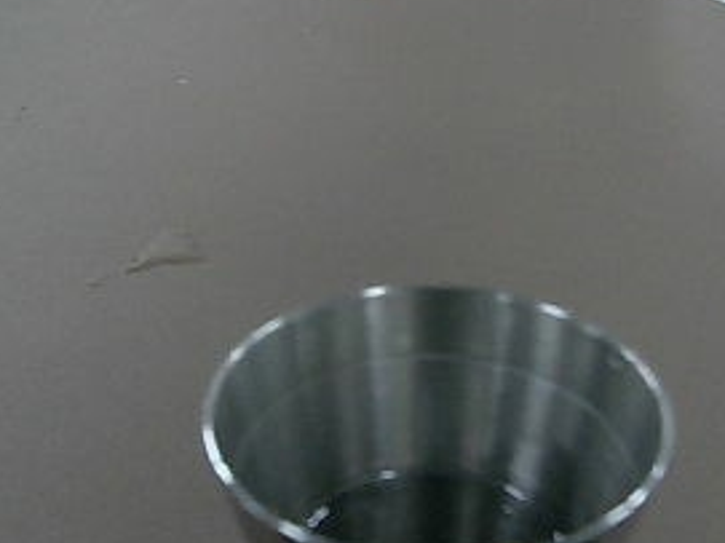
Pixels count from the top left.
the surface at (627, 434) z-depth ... 135 mm
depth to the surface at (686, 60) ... 576 mm
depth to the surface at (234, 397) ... 138 mm
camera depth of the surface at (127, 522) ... 292 mm
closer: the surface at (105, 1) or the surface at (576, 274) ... the surface at (576, 274)
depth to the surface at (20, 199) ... 447 mm
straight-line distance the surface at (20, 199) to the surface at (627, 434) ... 349 mm
